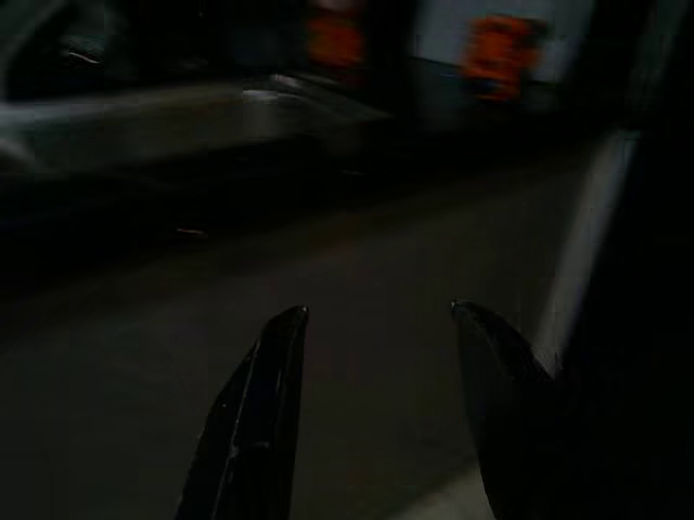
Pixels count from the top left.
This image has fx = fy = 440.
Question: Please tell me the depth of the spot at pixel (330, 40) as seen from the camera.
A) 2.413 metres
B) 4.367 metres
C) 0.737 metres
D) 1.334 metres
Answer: C

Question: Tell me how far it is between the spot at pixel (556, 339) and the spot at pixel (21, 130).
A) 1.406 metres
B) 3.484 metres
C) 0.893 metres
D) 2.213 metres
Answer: C

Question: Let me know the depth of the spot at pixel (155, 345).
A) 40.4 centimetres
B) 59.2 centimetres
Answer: A

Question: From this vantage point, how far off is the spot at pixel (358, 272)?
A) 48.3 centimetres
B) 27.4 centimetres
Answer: A

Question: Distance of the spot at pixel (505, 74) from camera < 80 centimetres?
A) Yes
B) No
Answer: A

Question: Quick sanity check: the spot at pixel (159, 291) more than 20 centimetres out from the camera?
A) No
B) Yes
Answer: B

